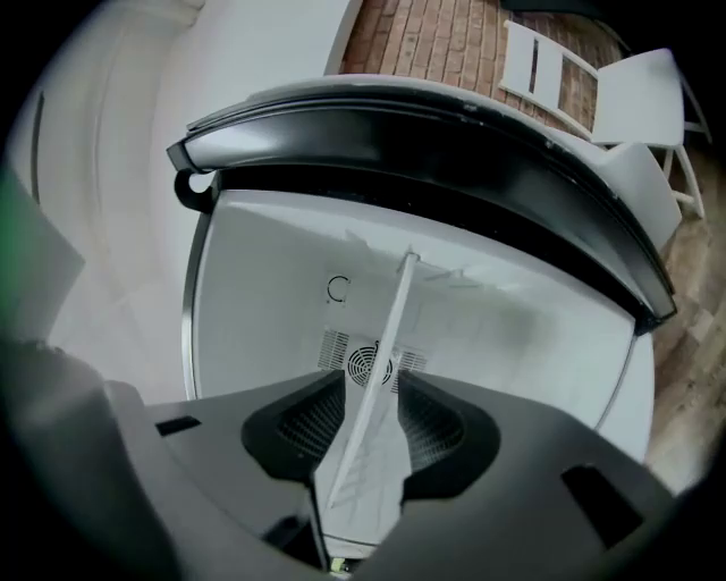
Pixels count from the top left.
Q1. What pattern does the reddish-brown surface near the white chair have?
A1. A brick pattern

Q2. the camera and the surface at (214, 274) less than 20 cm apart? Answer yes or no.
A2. Yes

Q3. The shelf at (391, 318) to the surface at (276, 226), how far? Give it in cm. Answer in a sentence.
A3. It's about 11.8 cm.

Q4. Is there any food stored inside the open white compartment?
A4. No, there is no food visible inside it.

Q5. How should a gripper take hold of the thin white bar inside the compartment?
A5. Line up the two jaws on either side of its narrow edge and close them gently.

